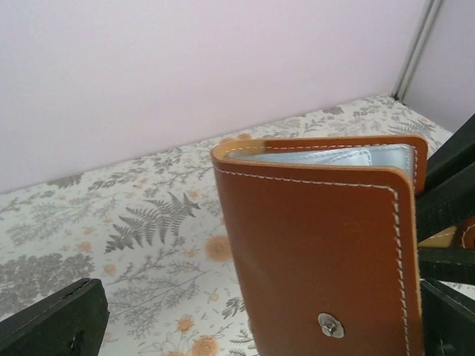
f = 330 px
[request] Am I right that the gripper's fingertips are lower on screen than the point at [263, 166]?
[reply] yes
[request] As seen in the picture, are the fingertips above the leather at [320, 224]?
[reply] no
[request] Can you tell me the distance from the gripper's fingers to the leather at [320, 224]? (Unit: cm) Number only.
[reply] 3.0
